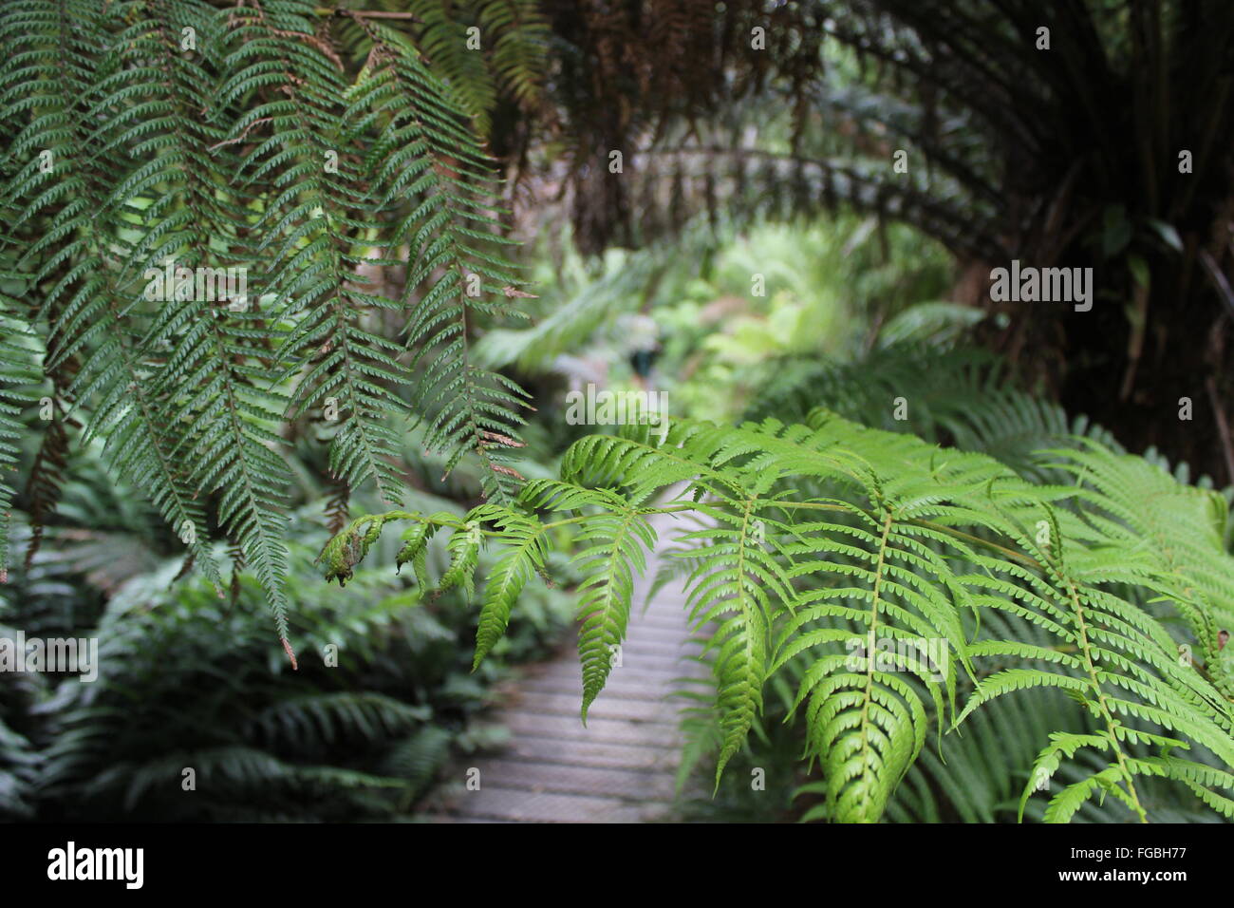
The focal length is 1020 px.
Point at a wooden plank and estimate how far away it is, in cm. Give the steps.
Position in the image: (578, 779)
Endpoints: (481, 771), (671, 788)
Apparent size = √((671 − 481)² + (788 − 771)²) = 191 px
True size ≈ 85.0 cm
Distance from the camera = focal length × true size ÷ apparent size = 1020 × 85.0 ÷ 191 = 453.9 cm
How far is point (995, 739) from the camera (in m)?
2.338
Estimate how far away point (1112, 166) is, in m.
3.003
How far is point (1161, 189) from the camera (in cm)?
292.3
